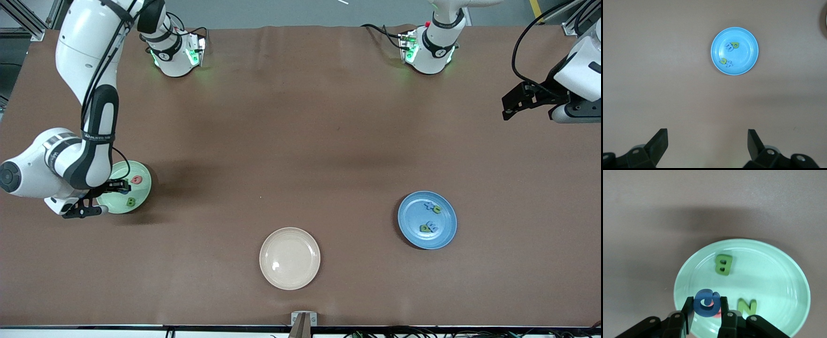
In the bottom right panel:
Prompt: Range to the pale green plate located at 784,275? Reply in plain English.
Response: About 0.197 meters from the camera.

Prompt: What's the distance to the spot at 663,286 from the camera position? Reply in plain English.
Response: Approximately 0.243 meters.

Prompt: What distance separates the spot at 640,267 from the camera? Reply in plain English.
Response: Close to 0.238 meters.

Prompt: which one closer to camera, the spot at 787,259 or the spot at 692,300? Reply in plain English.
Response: The spot at 692,300 is in front.

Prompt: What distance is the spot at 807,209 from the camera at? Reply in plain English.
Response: 0.174 meters.

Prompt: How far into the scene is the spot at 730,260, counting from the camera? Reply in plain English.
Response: Depth: 0.198 meters.

